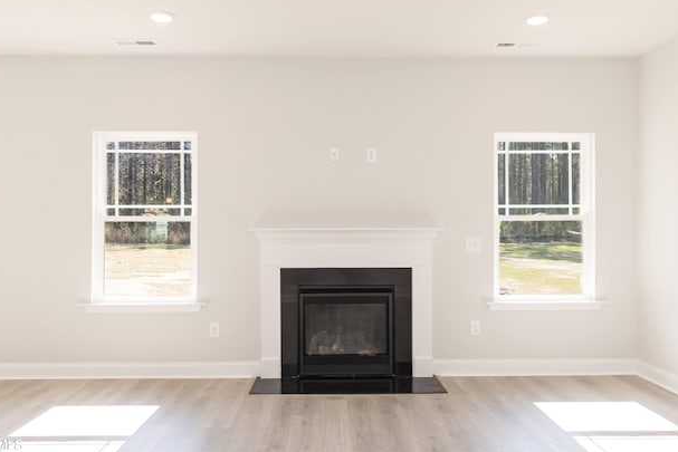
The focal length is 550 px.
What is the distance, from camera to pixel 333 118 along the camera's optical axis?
450 cm

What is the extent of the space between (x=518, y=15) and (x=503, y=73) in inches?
38.5

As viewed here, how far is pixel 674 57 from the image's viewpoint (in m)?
4.06

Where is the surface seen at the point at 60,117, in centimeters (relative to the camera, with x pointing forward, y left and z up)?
(447, 226, 88)

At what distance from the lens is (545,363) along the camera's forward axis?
450 centimetres

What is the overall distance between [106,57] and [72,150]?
80 centimetres

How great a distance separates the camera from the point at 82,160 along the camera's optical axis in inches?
176

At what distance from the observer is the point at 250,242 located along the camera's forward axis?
4479 millimetres

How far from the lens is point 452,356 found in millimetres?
4507

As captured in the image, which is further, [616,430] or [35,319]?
[35,319]

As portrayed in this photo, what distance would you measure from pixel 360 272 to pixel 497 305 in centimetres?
117

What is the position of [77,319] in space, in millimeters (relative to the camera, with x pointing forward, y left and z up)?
(4450, 2116, -760)

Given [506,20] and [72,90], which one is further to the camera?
[72,90]

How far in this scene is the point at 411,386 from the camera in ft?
13.5

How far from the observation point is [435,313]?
14.8ft

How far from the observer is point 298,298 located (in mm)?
4384

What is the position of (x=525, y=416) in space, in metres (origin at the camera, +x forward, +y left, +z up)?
(3.47, -1.19, -1.22)

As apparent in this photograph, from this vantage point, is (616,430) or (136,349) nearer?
(616,430)

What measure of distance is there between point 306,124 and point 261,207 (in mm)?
770

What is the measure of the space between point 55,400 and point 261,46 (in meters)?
2.97

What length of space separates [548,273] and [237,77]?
10.1 ft
